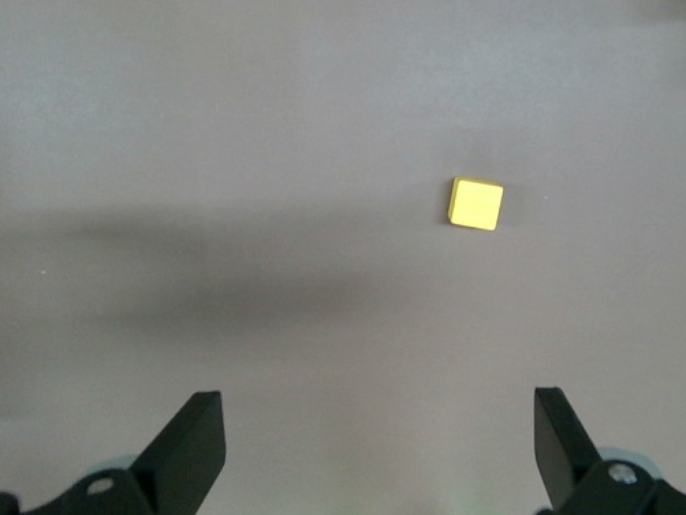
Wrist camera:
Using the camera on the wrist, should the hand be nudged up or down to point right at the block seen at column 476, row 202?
Up in the wrist-cam view.
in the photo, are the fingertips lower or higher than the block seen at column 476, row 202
In the photo, the fingertips appear lower than the block seen at column 476, row 202.
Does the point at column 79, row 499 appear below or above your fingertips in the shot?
The point at column 79, row 499 appears below the fingertips in the shot.
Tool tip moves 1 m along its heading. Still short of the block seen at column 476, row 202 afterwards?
no
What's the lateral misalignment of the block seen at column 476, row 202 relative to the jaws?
Approximately 0.083 m right.
